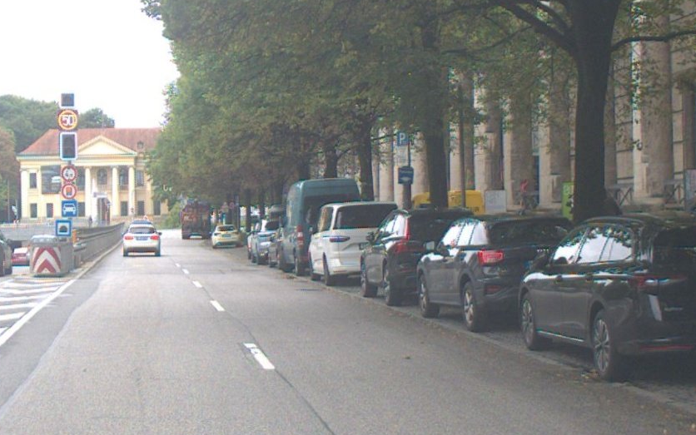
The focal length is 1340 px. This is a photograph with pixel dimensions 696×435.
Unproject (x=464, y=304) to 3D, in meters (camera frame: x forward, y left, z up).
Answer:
(19.04, -1.61, -1.15)

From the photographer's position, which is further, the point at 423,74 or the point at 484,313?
the point at 423,74

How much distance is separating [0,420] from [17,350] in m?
6.04

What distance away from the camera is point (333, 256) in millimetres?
31570

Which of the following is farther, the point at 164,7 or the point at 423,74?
the point at 423,74

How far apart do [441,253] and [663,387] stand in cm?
803

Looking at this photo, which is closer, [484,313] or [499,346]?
[499,346]

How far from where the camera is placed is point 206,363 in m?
14.7

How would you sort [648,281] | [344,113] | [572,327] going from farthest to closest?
[344,113] > [572,327] > [648,281]

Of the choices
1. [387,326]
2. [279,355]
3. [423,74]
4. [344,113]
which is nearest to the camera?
[279,355]

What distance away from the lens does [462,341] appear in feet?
58.2

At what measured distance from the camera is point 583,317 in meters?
14.1

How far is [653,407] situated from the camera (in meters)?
11.5

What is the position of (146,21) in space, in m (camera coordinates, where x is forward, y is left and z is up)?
(20.75, 3.13, 2.92)

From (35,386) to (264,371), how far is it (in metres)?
2.60

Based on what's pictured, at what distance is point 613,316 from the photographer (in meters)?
12.7

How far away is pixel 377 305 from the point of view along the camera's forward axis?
2552 cm

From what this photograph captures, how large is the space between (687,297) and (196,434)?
4895 mm

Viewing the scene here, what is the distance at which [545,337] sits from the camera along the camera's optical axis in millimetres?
15608

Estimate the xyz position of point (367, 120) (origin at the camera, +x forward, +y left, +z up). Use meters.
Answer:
(44.16, -0.61, 3.03)

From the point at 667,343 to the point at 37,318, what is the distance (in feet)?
39.1

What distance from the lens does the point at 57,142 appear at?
1864 inches

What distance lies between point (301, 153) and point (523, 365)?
50.0m
